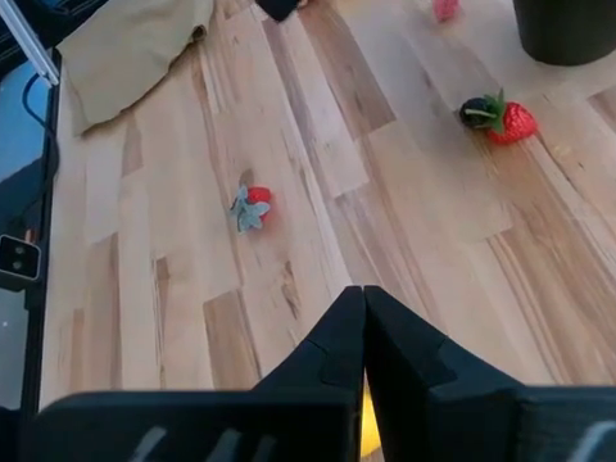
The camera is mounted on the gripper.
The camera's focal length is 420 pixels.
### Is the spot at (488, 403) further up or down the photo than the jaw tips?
Down

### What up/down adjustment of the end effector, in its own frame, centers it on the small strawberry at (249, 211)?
Down by 5.3 centimetres

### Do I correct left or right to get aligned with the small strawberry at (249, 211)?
Left

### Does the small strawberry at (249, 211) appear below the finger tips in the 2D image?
No

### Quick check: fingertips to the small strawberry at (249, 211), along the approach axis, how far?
Roughly 24.5 centimetres

